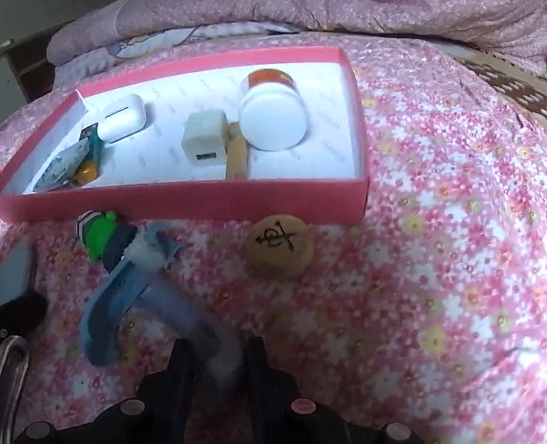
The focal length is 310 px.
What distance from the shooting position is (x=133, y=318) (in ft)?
0.440

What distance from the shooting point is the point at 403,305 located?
0.410 feet

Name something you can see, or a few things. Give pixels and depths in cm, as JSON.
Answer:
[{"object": "grey-blue curved strip", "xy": [191, 318], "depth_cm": 12.7}, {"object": "white-lidded jar", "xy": [273, 112], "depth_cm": 17.4}, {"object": "wooden stick", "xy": [236, 158], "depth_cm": 18.0}, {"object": "round wooden chess disc", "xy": [278, 247], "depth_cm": 13.9}]

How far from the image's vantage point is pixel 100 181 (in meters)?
0.203

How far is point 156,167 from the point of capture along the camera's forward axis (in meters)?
0.203

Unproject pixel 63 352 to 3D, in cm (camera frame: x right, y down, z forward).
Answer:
(-10.6, 6.5, 12.3)

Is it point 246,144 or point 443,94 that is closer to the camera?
point 246,144

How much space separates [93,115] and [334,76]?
0.247m

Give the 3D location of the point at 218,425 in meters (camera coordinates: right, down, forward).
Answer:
(-0.019, 0.078, 0.101)

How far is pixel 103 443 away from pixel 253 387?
45mm

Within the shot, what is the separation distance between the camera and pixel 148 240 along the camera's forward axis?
0.471ft

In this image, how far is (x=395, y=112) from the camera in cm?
21.3

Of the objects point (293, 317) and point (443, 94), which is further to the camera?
point (443, 94)

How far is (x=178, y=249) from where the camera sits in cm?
15.6

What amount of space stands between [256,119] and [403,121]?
0.107 m

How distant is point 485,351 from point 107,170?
10.12 inches

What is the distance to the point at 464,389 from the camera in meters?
0.093

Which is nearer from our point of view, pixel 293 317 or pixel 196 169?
pixel 293 317
